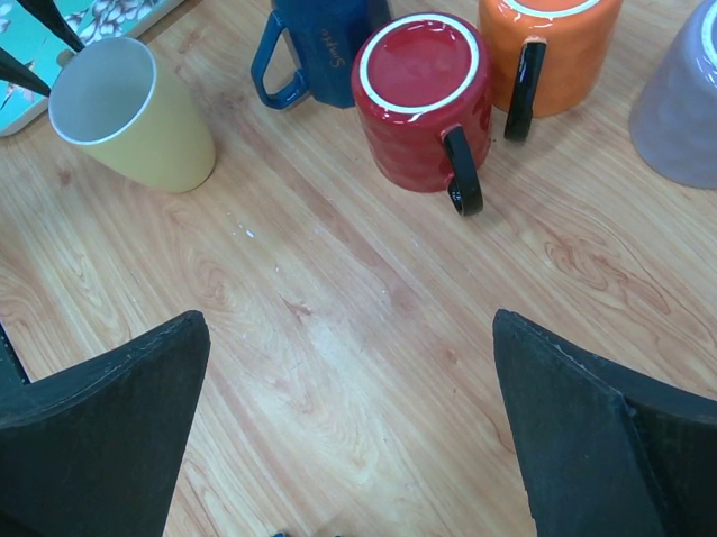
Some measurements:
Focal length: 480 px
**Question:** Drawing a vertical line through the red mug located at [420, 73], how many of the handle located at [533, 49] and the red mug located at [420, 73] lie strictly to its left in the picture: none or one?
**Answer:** none

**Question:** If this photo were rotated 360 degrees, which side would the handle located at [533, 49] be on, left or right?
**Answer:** right

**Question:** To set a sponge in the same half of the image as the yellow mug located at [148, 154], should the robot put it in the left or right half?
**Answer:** left

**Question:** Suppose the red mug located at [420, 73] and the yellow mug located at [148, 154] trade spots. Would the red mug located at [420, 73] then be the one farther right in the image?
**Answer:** no

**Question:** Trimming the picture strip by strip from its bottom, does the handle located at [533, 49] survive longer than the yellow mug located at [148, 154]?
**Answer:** yes

